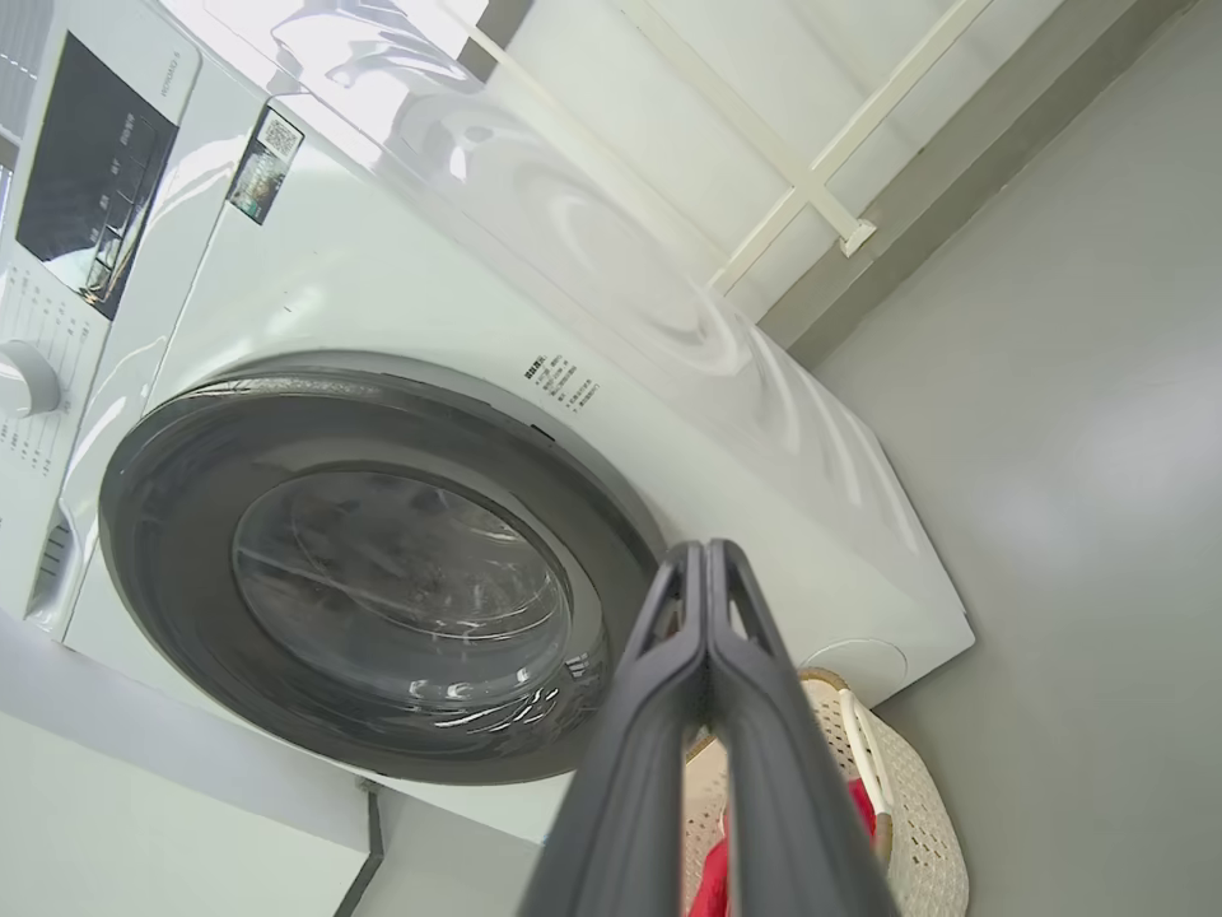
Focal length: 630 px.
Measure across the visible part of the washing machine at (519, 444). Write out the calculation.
Actual span ≈ 74.2 cm
Edges: (3, 230), (970, 631)
Span in pixels = √((970 - 3)² + (631 - 230)²) = 1047 px
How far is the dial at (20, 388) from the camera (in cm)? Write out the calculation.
Actual span ≈ 4.7 cm
Edges: (8, 341), (28, 415)
Span in pixels = √((28 - 8)² + (415 - 341)²) = 77 px
Distance from the camera = focal length × actual span / span in pixels = 630 × 4.7 / 77 = 38.5 cm
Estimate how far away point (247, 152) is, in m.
0.324
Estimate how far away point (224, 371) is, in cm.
38.7
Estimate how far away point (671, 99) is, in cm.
108.7
